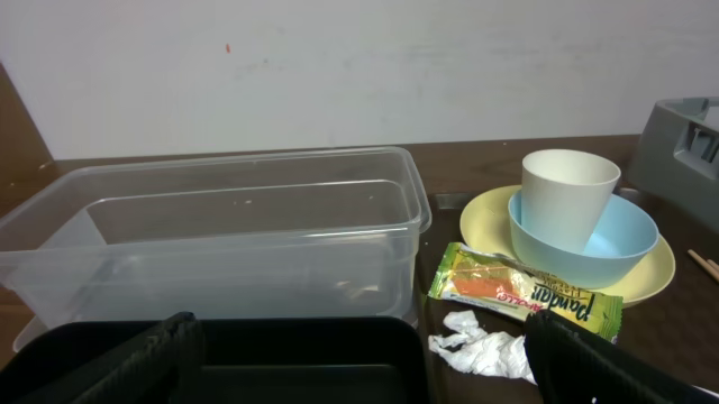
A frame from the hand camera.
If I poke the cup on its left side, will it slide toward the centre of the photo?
no

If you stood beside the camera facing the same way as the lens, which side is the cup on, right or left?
right

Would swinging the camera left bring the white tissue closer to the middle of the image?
no

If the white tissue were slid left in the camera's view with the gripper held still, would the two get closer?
yes

